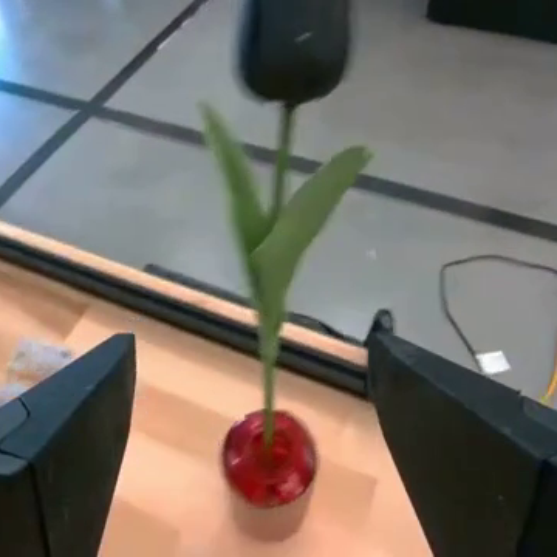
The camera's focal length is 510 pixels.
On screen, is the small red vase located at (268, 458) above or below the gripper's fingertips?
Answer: below
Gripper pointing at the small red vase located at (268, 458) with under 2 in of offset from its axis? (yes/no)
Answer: no
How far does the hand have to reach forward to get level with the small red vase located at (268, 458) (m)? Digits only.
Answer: 0.115
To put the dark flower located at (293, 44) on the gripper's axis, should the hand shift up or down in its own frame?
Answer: up
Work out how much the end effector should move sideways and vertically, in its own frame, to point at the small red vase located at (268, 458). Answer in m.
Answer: 0.015 right and 0.125 down
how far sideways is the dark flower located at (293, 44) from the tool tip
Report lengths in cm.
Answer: 1.0 right
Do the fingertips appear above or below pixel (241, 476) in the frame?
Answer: above
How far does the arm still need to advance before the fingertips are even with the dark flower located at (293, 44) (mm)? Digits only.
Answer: 56
